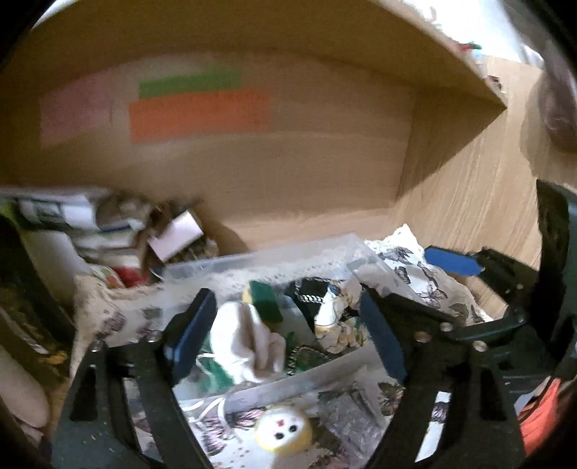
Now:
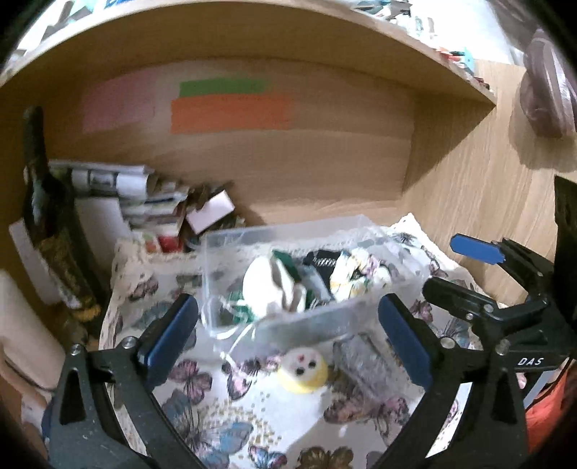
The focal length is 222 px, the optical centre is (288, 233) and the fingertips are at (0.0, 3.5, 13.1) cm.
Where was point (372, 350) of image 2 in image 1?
[363, 409]
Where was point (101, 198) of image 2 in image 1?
[50, 232]
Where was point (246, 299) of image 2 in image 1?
[216, 354]
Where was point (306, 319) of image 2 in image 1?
[285, 382]
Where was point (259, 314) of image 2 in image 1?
[230, 372]
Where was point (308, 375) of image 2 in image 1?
[288, 440]
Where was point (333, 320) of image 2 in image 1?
[316, 377]
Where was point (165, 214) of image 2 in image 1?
[121, 246]
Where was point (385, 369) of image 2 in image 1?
[377, 430]
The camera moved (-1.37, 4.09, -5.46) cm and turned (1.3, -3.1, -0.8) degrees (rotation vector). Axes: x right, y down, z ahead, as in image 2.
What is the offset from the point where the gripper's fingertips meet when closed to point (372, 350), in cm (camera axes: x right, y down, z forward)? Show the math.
In image 1: (363, 409)
Lens distortion: too large to triangulate
Depth by eye: about 20.6 cm
Right of the camera: about 9.3 cm
Down from the camera: about 12.8 cm
From the fingertips = (right, down, depth) - fingertips = (9.3, 12.8, 20.6) - (0.0, 3.5, 13.1) = (9.3, 9.3, 7.5) cm
Between the fingers? no
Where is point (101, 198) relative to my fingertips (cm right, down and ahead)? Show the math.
In image 1: (50, 232)
Lens distortion: too large to triangulate
Depth by eye: about 20.1 cm
Right of the camera: about -23.3 cm
Down from the camera: about -4.3 cm
From the fingertips = (right, down, depth) - fingertips = (-23.3, -4.3, 20.1) - (0.0, 3.5, 13.1) = (-23.3, -7.8, 7.0) cm
Between the fingers? no
